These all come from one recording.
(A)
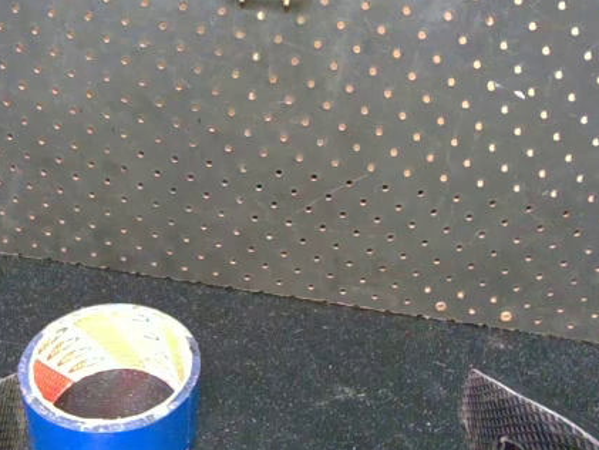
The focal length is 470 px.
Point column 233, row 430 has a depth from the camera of 26 cm.
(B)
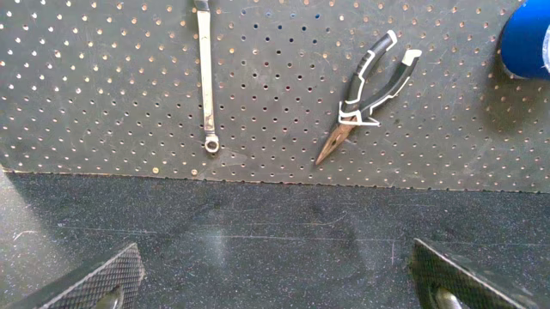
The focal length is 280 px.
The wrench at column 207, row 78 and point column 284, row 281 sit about 23 cm from each other.
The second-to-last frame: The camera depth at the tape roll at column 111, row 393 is 27 cm.
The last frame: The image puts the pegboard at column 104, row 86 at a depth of 33 cm.
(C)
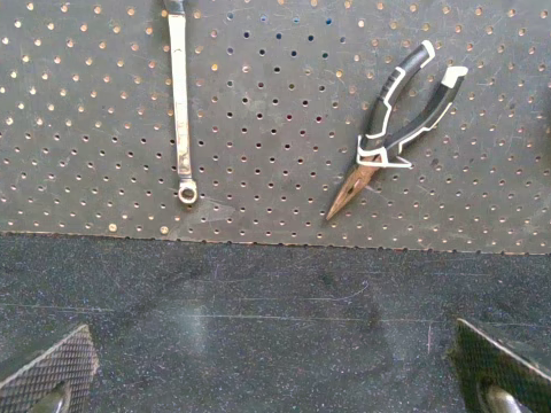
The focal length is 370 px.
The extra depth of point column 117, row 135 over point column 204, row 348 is 6 cm.
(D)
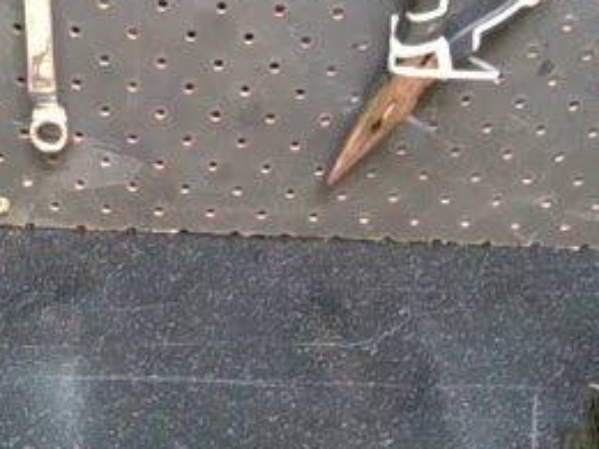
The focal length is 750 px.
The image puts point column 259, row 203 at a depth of 38 cm.
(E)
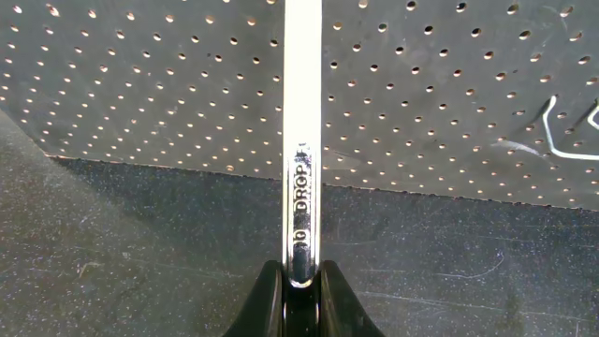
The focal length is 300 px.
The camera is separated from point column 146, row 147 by 30 cm.
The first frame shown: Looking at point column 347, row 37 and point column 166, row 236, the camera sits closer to point column 347, row 37.
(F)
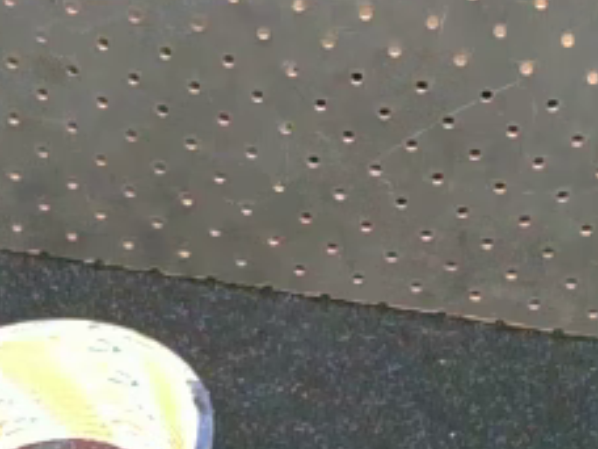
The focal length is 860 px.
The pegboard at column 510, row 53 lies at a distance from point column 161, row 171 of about 15 cm.
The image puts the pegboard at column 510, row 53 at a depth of 33 cm.
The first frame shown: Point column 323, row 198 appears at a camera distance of 35 cm.
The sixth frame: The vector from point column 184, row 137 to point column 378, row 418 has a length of 14 cm.
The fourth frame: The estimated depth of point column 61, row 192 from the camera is 36 cm.
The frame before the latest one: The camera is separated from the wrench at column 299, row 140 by 8 cm.
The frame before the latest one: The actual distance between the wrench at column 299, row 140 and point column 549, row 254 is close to 29 cm.
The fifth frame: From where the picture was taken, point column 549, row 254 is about 25 cm away.
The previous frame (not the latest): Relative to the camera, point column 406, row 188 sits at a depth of 29 cm.
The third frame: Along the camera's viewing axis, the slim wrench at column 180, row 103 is 31 cm out.
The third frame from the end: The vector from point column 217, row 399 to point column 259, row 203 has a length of 11 cm.
